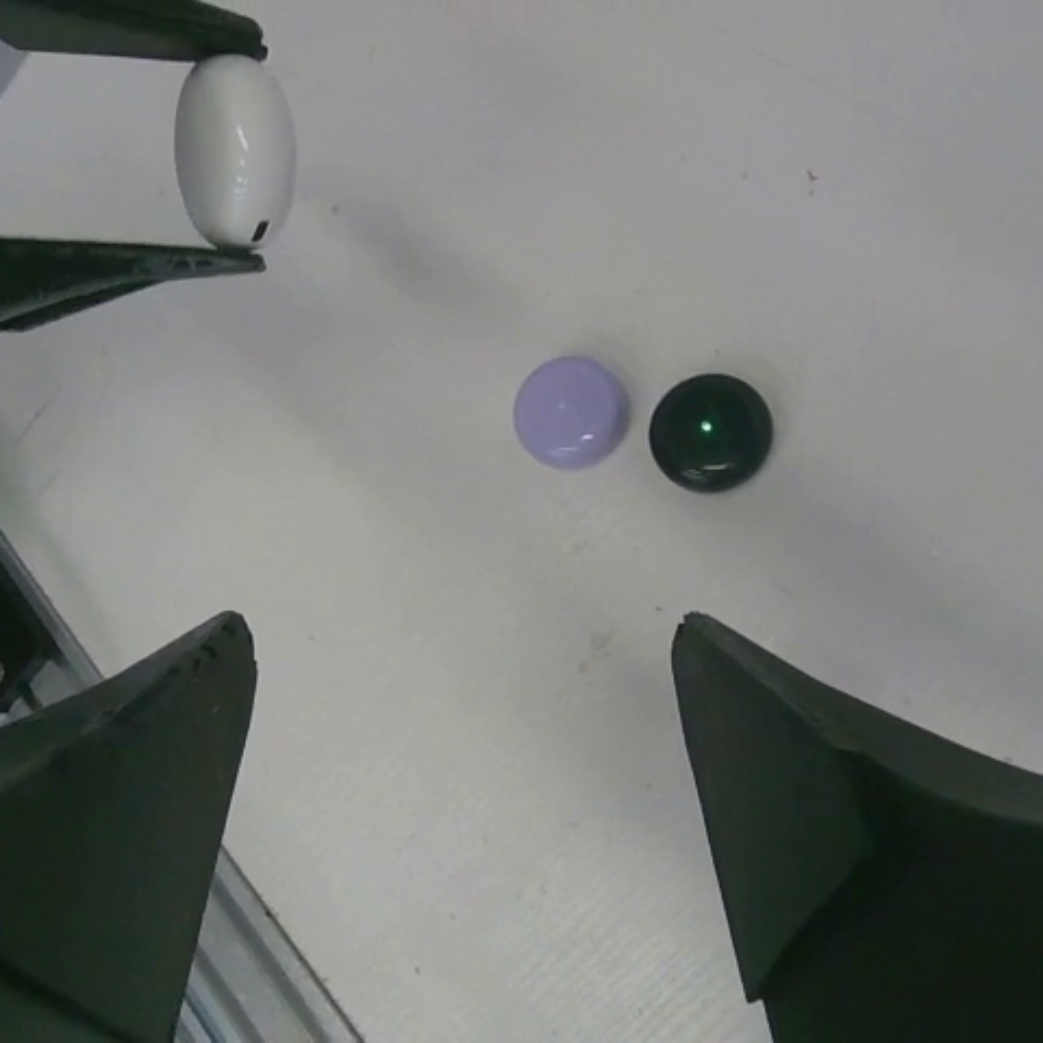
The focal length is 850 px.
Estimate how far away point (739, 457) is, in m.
0.332
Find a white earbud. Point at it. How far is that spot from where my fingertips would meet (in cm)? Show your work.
Where the fingertips would meet: at (464, 628), depth ≈ 14.9 cm
White earbud: at (235, 129), depth ≈ 21.0 cm
Forward = object depth - fingertip depth = 21.0 - 14.9 = 6.1 cm
Right of the fingertips ≈ -5.8 cm
Down from the fingertips ≈ -11.7 cm
Straight-line distance = sqrt(forward^2 + right^2 + down^2) = sqrt(6.1^2 + (-5.8)^2 + (-11.7)^2) = 14.4 cm
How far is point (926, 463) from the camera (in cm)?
32.4
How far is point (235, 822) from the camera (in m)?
0.412
